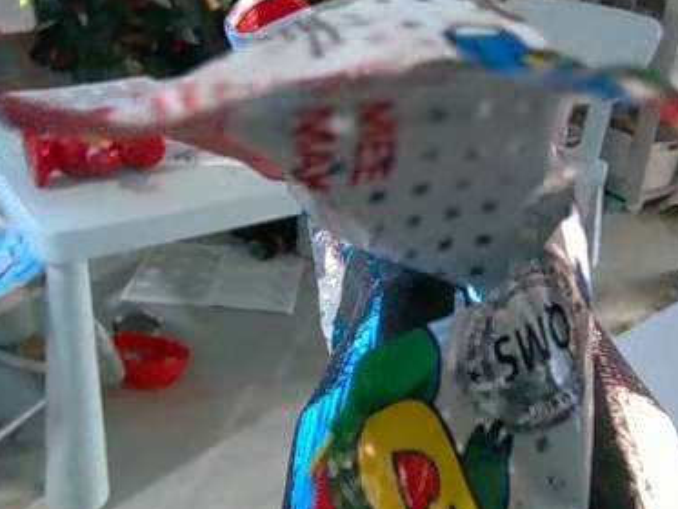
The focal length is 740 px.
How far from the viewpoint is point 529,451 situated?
61 millimetres

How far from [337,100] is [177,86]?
0.050ft

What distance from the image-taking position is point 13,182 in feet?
3.354

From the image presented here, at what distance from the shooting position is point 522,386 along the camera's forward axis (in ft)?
0.213

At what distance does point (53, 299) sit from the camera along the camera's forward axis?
984 mm

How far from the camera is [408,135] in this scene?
0.233ft

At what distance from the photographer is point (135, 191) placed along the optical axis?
1.025 metres

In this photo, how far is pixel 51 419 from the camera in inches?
42.12

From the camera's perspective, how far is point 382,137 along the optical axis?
71 millimetres

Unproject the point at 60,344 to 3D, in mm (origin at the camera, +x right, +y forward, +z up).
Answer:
(-361, 1010, -114)

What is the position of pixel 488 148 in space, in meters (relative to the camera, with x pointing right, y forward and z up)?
(0.015, 0.072, 0.011)

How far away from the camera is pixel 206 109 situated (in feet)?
0.224

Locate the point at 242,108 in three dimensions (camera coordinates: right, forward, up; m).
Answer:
(-0.009, 0.068, 0.014)
